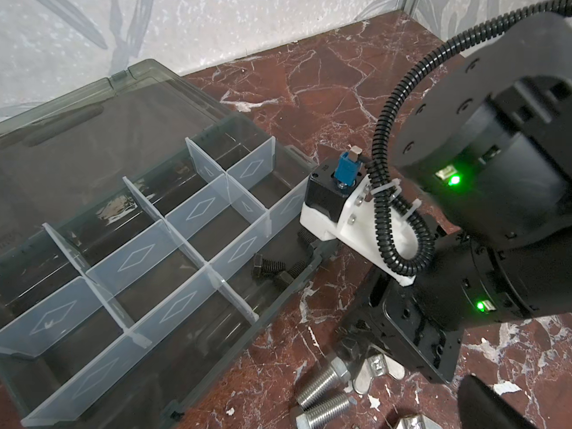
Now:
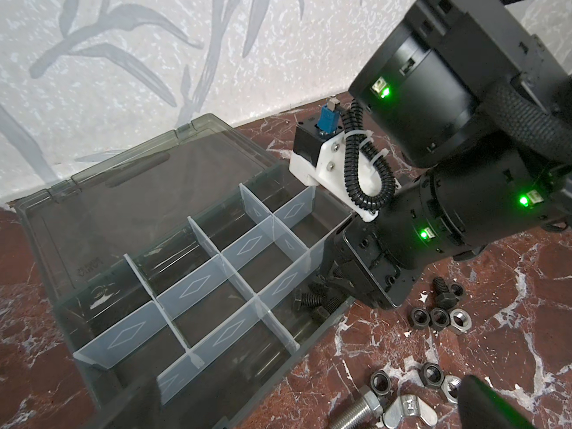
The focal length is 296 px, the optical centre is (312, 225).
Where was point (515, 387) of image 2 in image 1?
[481, 341]
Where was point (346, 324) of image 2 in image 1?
[311, 289]
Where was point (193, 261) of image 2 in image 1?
[136, 228]
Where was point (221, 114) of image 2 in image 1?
[165, 61]
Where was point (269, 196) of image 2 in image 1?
[223, 154]
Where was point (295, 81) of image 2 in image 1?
[251, 23]
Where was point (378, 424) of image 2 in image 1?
[346, 389]
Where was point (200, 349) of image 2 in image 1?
[144, 327]
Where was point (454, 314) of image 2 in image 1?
hidden
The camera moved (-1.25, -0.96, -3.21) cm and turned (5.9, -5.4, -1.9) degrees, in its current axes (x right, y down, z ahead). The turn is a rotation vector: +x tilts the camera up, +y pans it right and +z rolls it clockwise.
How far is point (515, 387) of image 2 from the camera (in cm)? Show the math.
Same point in image 1: (481, 341)
Lens distortion: small, but non-square pixels can throw off triangulation
Estimated depth ≈ 30.7 cm
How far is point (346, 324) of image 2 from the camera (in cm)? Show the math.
Same point in image 1: (311, 289)
Lens distortion: small, but non-square pixels can throw off triangulation
Estimated depth ≈ 33.5 cm
